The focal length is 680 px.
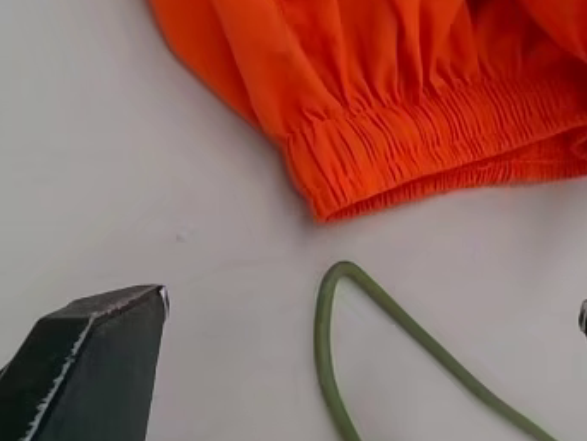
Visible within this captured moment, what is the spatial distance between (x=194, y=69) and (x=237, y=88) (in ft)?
0.040

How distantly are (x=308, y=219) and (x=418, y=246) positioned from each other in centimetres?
3.9

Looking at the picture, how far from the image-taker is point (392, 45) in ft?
0.635

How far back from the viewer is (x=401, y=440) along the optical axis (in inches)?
7.20

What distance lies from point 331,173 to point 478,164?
0.064 meters

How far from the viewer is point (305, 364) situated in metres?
0.174

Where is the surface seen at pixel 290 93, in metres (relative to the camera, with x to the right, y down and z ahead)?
(-0.001, -0.033, 0.177)

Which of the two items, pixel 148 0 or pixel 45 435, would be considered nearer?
pixel 45 435

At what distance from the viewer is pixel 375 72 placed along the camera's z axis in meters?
0.193

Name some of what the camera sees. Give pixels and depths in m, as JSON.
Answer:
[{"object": "gathered waistband", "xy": [480, 132], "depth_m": 0.205}]

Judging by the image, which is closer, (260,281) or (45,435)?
(45,435)

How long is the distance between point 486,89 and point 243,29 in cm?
8.2

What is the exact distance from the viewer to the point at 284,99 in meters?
0.177

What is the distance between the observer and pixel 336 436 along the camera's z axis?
17.3cm

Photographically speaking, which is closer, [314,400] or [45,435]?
[45,435]

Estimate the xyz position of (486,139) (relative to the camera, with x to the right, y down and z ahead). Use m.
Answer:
(0.059, -0.025, 0.205)

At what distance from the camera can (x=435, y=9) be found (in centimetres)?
20.0

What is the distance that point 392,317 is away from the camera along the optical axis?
0.193 meters
